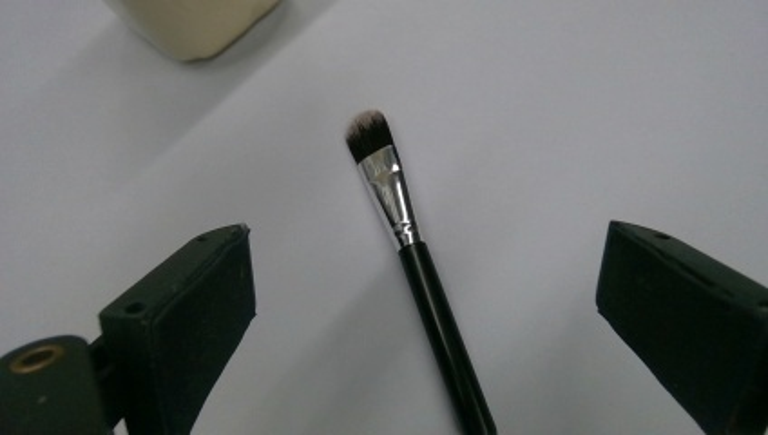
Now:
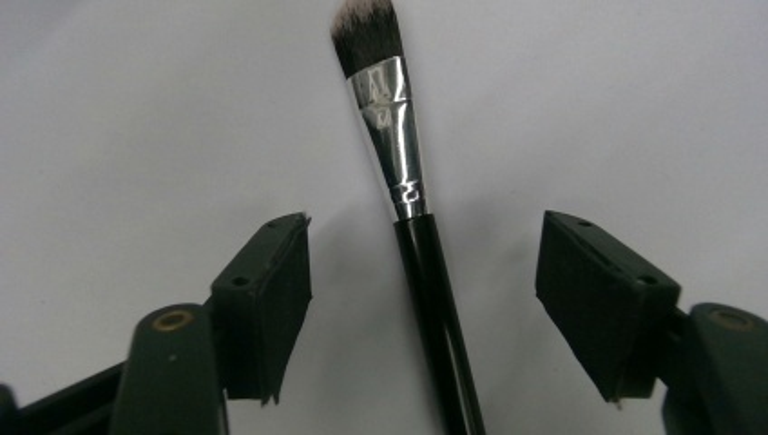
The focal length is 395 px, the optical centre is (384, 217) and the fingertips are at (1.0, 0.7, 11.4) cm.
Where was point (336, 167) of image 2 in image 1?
[353, 220]
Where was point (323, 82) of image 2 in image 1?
[340, 169]
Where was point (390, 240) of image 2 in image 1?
[395, 265]
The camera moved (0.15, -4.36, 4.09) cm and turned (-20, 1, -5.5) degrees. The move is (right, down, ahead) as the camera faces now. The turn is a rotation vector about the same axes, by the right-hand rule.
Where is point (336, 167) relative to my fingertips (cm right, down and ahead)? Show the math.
Same point in image 1: (353, 220)
Lens distortion: small
Corrected for the turn = (353, 220) rotated by (20, -1, 5.5) degrees = (351, 73)
Parallax in y = 73 − 167 = -94 px
Pixels from centre = 73 − 217 = -144 px
Depth = (focal length × move down − pixels from centre × move ahead) ÷ parallax = (395 × (-4.36) − (-144) × 4.09) ÷ (-94) = (-1722.2 − (-588.96)) ÷ (-94) = -1133.24 ÷ (-94) = 12.1 cm
Right of the camera = (x − centre x) × depth ÷ focal length = (336 − 384) × 12.1 ÷ 395 = -1.5 cm
Down from the camera = (y − centre y) × depth ÷ focal length = (167 − 217) × 12.1 ÷ 395 = -1.5 cm
Offset = (right, down, depth) − fingertips = (-1.5, -1.5, 12.1) − (1.0, 0.7, 11.4) = (-2.5, -2.2, 0.7) cm
Is that point where the fingertips would close? no
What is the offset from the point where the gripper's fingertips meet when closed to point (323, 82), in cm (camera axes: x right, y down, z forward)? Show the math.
Same point in image 1: (340, 169)
Lens distortion: small
Corrected for the turn = (340, 169) rotated by (20, -1, 5.5) degrees = (340, 11)
Parallax in y = 11 − 82 = -71 px
Pixels from centre = 11 − 217 = -206 px
Depth = (focal length × move down − pixels from centre × move ahead) ÷ parallax = (395 × (-4.36) − (-206) × 4.09) ÷ (-71) = (-1722.2 − (-842.54)) ÷ (-71) = -879.66 ÷ (-71) = 12.4 cm
Right of the camera = (x − centre x) × depth ÷ focal length = (323 − 384) × 12.4 ÷ 395 = -1.9 cm
Down from the camera = (y − centre y) × depth ÷ focal length = (82 − 217) × 12.4 ÷ 395 = -4.2 cm
Offset = (right, down, depth) − fingertips = (-1.9, -4.2, 12.4) − (1.0, 0.7, 11.4) = (-2.9, -4.9, 1.0) cm
Is that point where the fingertips would close? no
